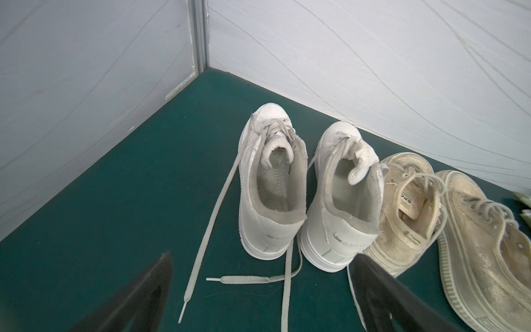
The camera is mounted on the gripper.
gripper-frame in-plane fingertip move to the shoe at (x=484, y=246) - 29 centimeters right, 11 centimeters down.
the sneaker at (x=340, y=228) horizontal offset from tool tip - 8 centimeters right.
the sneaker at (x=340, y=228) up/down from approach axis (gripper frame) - 6 centimeters down.
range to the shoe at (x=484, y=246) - 24 centimeters.
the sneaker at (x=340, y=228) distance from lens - 19 centimeters.
